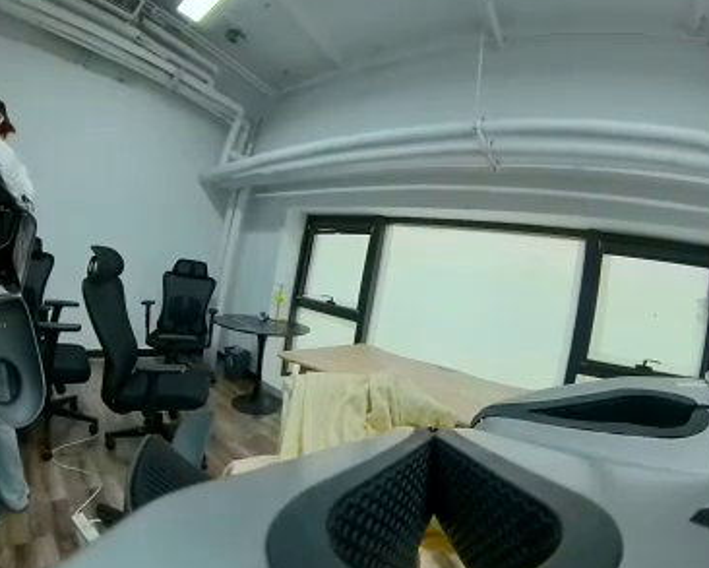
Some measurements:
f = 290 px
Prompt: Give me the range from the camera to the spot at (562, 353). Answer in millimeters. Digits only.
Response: 1744

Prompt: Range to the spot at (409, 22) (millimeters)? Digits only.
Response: 2122

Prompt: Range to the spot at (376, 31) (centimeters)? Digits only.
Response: 235.1

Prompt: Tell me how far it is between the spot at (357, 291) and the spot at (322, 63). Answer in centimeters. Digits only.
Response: 265.1

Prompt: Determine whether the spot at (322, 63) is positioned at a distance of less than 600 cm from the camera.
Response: Yes.

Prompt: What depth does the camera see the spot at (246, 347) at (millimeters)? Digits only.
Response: 3458

